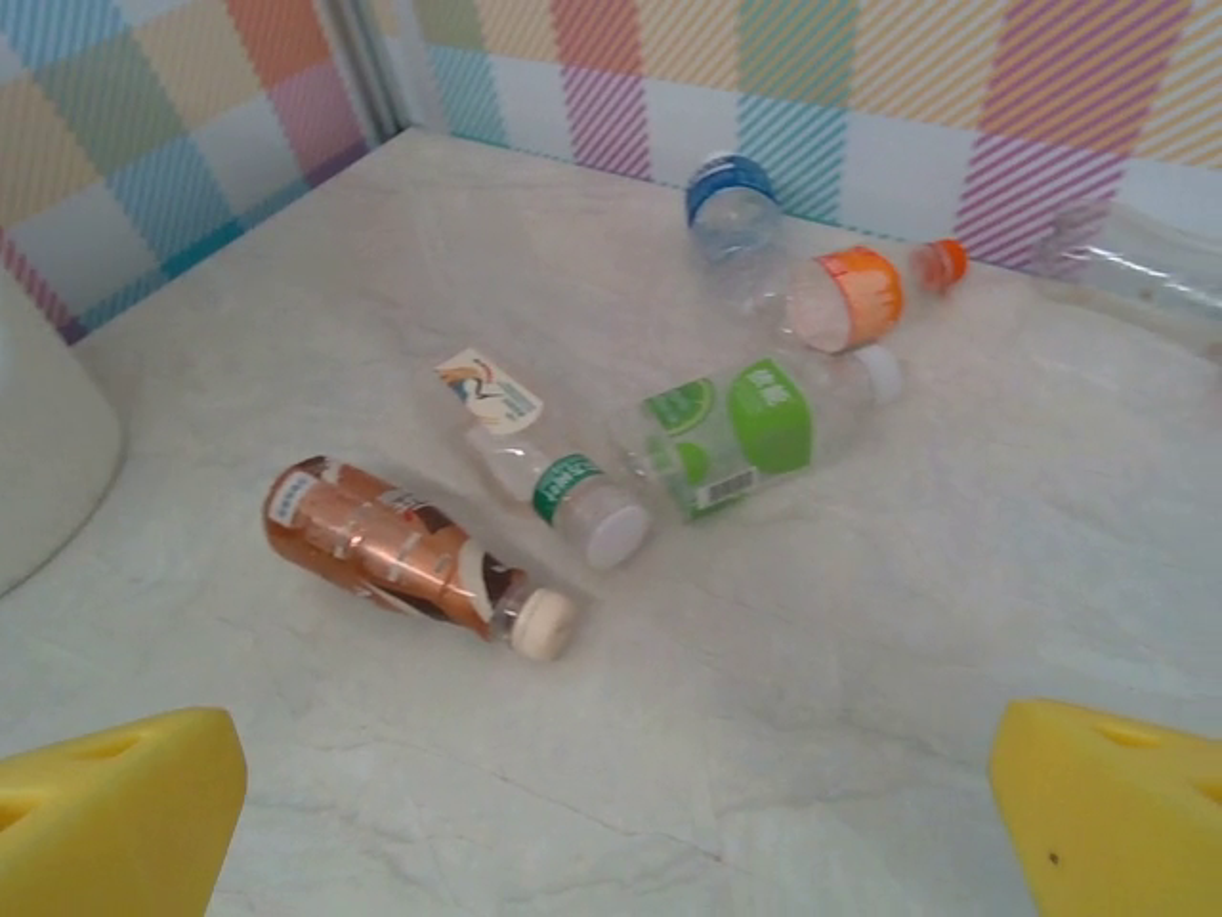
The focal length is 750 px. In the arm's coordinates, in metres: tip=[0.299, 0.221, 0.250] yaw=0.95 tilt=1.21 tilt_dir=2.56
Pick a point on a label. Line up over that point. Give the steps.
Label: pixel (493, 396)
Where the gripper would land: below the picture
Offset right in the picture ≈ -0.082 m
Offset up in the picture ≈ 0.264 m
Picture right, in the arm's axes = (cos(yaw), sin(yaw)) = (cos(0.95), sin(0.95)) = (0.582, 0.813)
Picture up, in the arm's axes = (-sin(yaw), cos(yaw)) = (-0.813, 0.582)
Move = offset right × picture right + offset up × picture up = -0.082 × (0.582, 0.813) + 0.264 × (-0.813, 0.582) = (-0.262, 0.087) m
New position = tip + move = (0.299, 0.221) + (-0.262, 0.087) = (0.037, 0.308) m
Length of the move = √((-0.262)² + 0.087²) = 0.276 m
Lined up before the move (within 0.02 m)? 0.276 ≥ 0.02, so no
